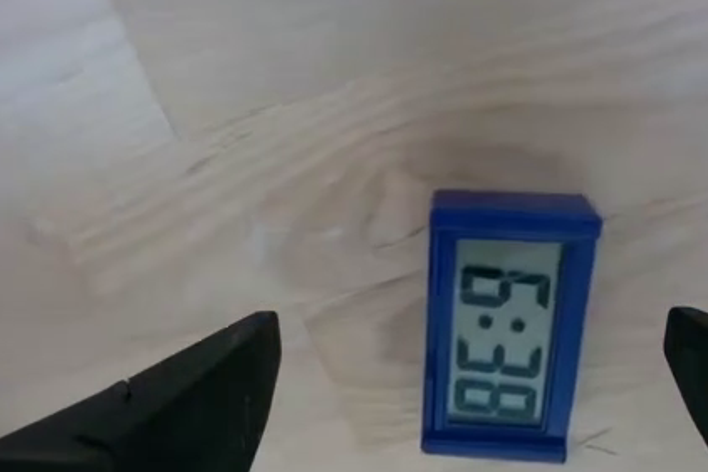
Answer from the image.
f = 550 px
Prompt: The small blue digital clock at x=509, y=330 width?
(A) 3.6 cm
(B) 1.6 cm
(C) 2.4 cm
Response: A

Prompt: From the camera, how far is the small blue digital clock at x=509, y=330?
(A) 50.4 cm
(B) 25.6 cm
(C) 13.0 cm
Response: C

